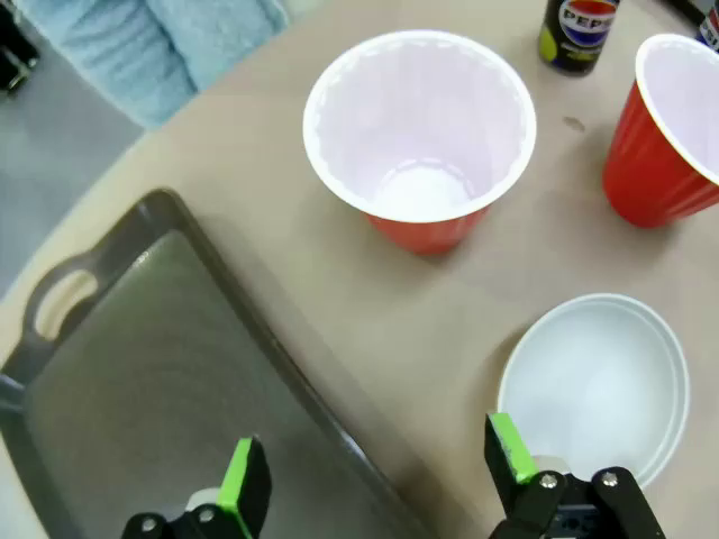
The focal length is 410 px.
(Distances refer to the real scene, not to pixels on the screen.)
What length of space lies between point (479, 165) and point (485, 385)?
130mm

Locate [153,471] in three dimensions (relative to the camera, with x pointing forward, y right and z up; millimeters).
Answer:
(229, -132, -128)

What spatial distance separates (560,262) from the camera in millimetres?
243

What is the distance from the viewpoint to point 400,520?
20.8 centimetres

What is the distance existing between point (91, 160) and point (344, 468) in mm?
1395

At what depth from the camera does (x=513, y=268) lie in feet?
0.795

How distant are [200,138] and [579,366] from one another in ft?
1.007

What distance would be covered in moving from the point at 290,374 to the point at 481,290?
4.89 inches

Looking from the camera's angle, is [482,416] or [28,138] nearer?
[482,416]

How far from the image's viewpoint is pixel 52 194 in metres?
1.154

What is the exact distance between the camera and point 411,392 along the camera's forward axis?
0.758 feet

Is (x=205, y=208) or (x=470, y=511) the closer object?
(x=470, y=511)

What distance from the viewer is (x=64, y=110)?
4.126 ft

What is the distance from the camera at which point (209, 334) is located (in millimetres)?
244

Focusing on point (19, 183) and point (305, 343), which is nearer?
point (305, 343)

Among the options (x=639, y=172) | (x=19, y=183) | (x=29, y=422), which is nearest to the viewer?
(x=639, y=172)

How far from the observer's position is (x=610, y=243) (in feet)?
0.794

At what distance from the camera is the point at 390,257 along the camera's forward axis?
0.251 m

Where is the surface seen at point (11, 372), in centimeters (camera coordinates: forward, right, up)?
(24.7, -28.1, -7.8)

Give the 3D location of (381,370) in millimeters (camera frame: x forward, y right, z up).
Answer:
(236, 18, -54)

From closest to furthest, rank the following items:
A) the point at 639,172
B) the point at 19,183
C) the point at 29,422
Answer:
1. the point at 639,172
2. the point at 29,422
3. the point at 19,183

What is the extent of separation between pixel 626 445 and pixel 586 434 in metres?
0.029

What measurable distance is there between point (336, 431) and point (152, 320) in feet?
0.462
